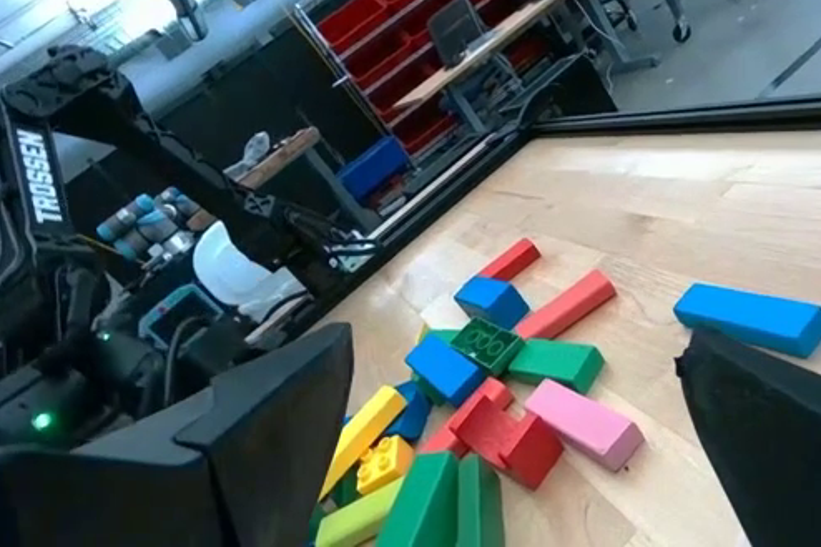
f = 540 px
### If a tool sweeps the blue block seen at (776, 323) leftward in the camera image, does the blue block seen at (776, 323) get closer to the green block seen at (477, 516)?
yes

### A gripper sweeps horizontally across the image from the right edge to the left edge. Which does it pass first, the blue block seen at (776, 323) or the long red block seen at (592, 290)?
the blue block

### Would you need to add to the long red block seen at (592, 290)'s x-coordinate to reach the centre's x?
no

### With two side-by-side cameras at this spot, which would have the smaller pixel offset between views: the long red block seen at (592, 290) or the blue block seen at (776, 323)?
the long red block

